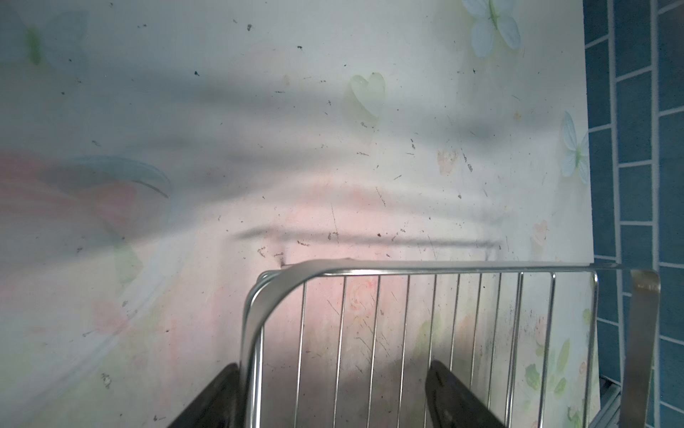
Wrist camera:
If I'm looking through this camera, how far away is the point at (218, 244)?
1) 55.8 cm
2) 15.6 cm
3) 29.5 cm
2
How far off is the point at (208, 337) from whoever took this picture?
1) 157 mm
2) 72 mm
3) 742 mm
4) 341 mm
1
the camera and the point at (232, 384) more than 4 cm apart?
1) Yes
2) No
1
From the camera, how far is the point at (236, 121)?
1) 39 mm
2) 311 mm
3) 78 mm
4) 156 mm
4
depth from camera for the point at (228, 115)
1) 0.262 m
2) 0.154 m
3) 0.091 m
2
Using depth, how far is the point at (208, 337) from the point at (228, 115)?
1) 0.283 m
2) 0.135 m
2
